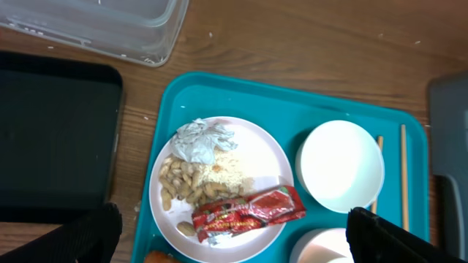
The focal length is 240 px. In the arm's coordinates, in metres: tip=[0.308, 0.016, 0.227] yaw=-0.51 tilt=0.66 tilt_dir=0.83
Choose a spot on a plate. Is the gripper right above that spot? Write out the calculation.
Plate: pixel (267, 166)
Spot straight below the gripper: (204, 188)
Error right in the picture ≈ 0.088 m
Error up in the picture ≈ 0.029 m
Picture right, in the arm's axes = (cos(yaw), sin(yaw)) = (cos(-0.51), sin(-0.51)) = (0.873, -0.488)
Picture up, in the arm's axes = (-sin(yaw), cos(yaw)) = (0.488, 0.873)
Move = error right · picture right + error up · picture up = 0.088 · (0.873, -0.488) + 0.029 · (0.488, 0.873) = (0.091, -0.018) m
Goal = tip + move = (0.308, 0.016) + (0.091, -0.018) = (0.399, -0.002) m
Length of the move = √(0.091² + (-0.018)²) = 0.093 m
Lined up (within 0.02 m)? 0.093 ≥ 0.02, so no
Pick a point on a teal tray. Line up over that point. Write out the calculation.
Teal tray: pixel (203, 95)
Spot straight below the gripper: (204, 188)
Error right in the picture ≈ -0.003 m
Error up in the picture ≈ 0.129 m
Picture right, in the arm's axes = (cos(yaw), sin(yaw)) = (cos(-0.51), sin(-0.51)) = (0.873, -0.488)
Picture up, in the arm's axes = (-sin(yaw), cos(yaw)) = (0.488, 0.873)
Move = error right · picture right + error up · picture up = -0.003 · (0.873, -0.488) + 0.129 · (0.488, 0.873) = (0.060, 0.114) m
Goal = tip + move = (0.308, 0.016) + (0.060, 0.114) = (0.368, 0.130) m
Length of the move = √(0.060² + 0.114²) = 0.129 m
Lined up to begin with (within 0.02 m)? 0.129 ≥ 0.02, so no
